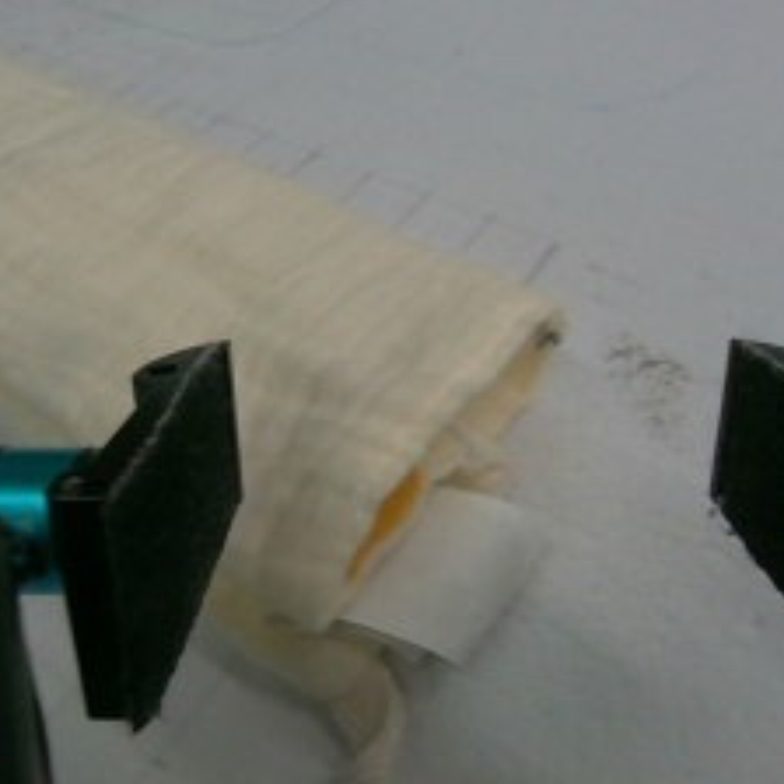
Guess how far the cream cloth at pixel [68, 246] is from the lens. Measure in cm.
I'd say 18.0 cm.
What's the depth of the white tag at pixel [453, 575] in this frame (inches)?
The depth is 5.4 in.
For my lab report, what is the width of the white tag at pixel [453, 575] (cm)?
2.1 cm, roughly.
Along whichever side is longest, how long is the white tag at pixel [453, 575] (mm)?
It measures roughly 34 mm.
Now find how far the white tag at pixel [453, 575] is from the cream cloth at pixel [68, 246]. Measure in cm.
Looks like 11.8 cm.
